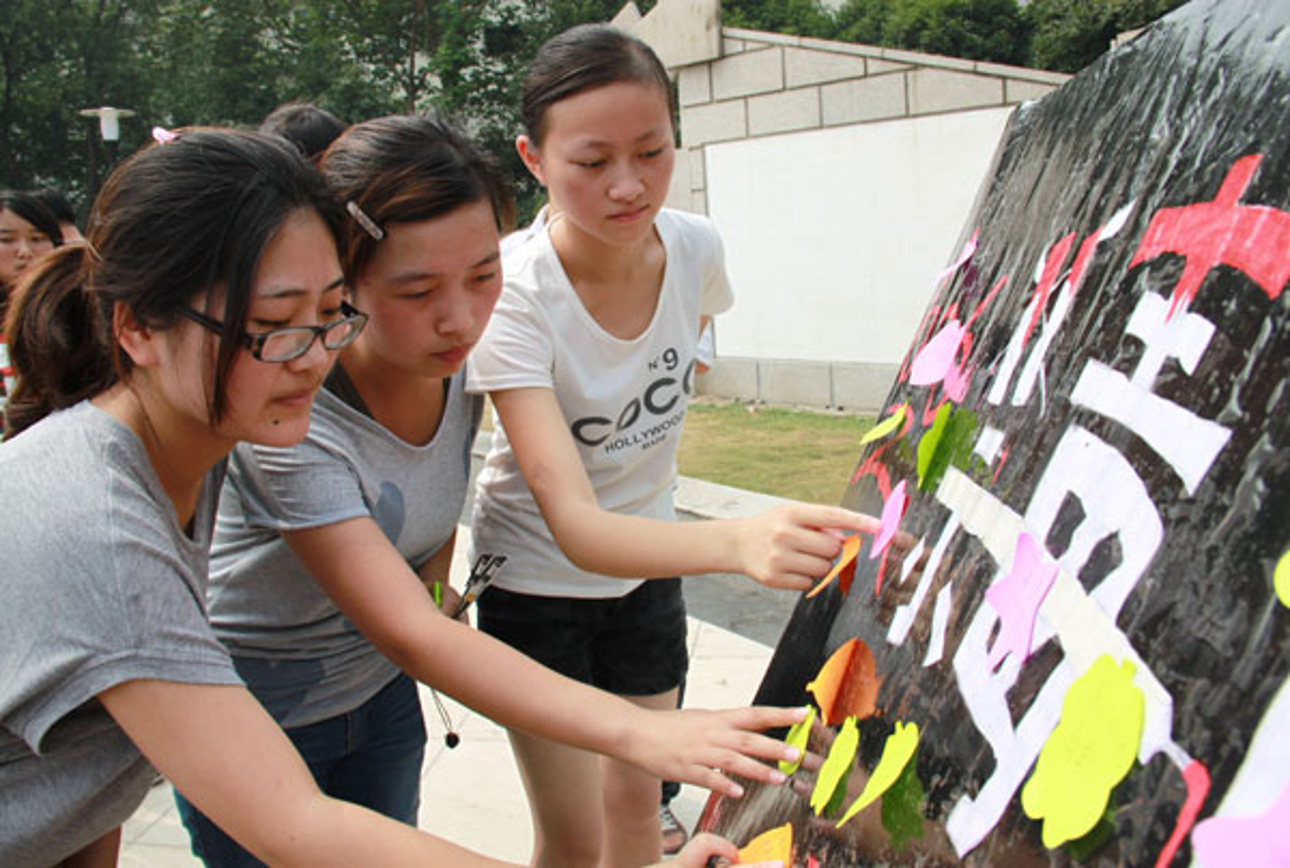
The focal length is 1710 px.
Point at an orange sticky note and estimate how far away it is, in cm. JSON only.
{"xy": [846, 684], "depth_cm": 127.4}
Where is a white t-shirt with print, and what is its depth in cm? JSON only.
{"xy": [594, 398], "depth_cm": 180.1}
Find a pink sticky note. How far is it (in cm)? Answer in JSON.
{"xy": [1020, 600], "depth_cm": 103.4}
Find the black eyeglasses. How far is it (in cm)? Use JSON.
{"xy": [293, 334], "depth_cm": 130.8}
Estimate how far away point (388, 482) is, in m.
1.639
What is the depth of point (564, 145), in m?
1.739
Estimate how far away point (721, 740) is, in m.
1.305
